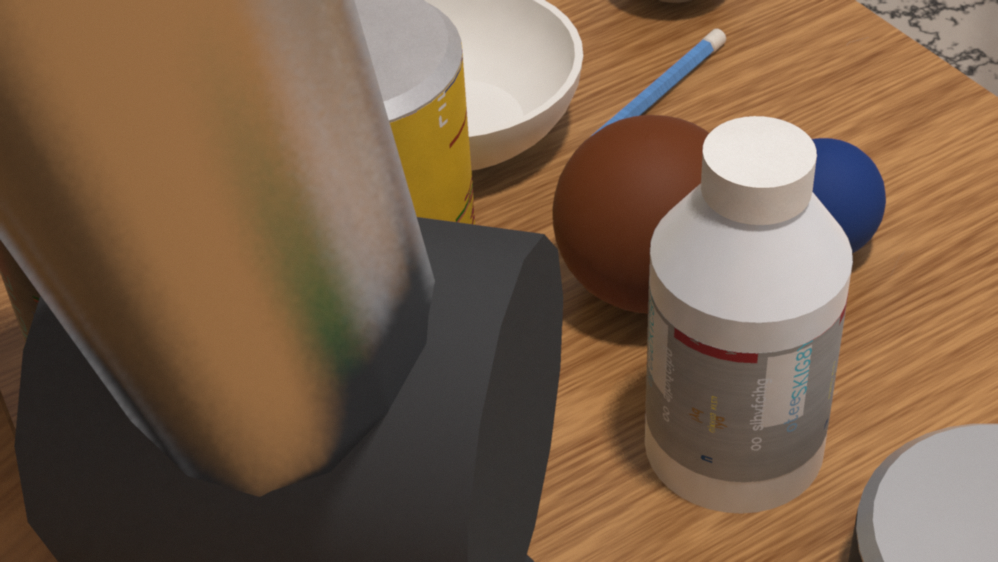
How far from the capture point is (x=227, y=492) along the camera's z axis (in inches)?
12.16

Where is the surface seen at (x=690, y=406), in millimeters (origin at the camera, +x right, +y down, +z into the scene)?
(55, 36, 464)

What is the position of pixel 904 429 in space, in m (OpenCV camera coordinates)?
(0.129, 0.047, 0.510)

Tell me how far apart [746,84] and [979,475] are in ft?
0.779

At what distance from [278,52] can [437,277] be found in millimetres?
105

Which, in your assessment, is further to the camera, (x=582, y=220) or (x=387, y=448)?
(x=582, y=220)

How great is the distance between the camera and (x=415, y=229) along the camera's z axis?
292mm

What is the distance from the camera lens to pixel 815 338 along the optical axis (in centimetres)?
44.3

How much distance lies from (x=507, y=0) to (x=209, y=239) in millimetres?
424

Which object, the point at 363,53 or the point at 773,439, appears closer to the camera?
the point at 363,53

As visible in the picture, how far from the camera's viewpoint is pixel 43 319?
0.317 m

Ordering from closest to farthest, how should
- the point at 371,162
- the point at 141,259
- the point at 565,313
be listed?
1. the point at 141,259
2. the point at 371,162
3. the point at 565,313

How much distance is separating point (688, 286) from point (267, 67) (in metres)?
0.241

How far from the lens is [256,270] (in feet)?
0.797

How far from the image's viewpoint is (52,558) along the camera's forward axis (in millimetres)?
382

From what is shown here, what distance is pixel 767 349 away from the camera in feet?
1.441

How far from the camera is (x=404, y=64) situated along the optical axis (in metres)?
0.477

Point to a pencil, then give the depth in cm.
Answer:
[671, 76], 63.9 cm
